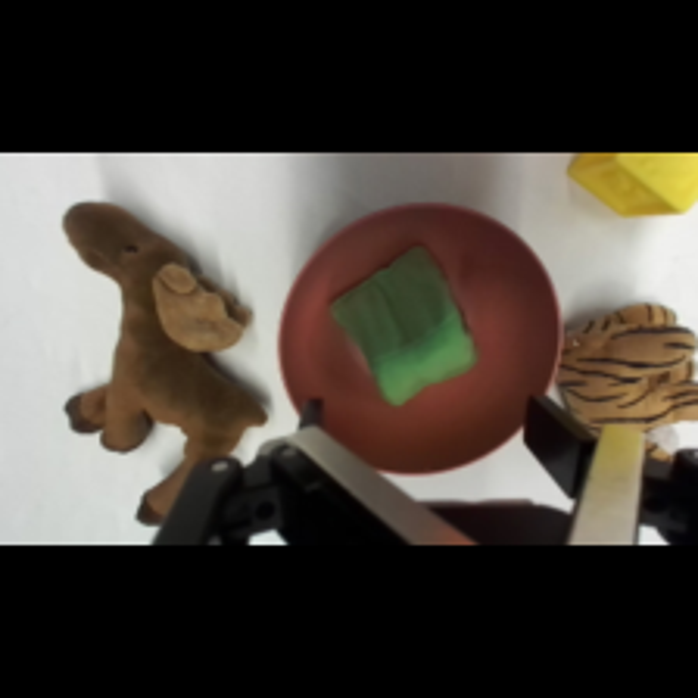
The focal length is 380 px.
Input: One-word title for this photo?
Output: Toys
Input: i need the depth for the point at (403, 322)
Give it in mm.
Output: 241 mm
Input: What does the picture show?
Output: A robot gripper is over a white surface with a green cloth-like item in a reddish bowl, a brown plush moose, a striped plush toy and a yellow block-like object.
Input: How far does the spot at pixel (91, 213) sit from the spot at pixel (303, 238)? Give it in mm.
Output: 130 mm
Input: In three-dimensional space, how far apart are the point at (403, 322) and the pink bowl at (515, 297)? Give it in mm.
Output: 78 mm
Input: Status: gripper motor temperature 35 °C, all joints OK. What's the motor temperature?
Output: The gripper motor temperature is 35 °C.
